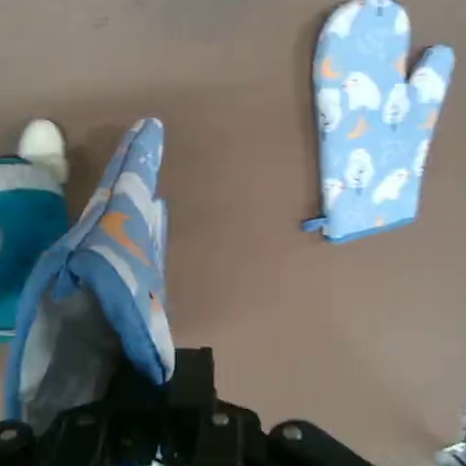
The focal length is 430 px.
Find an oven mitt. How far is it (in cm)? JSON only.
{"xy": [378, 114], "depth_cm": 46.3}
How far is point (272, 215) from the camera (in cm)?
49.6
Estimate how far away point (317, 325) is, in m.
0.589
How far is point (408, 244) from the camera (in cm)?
57.9
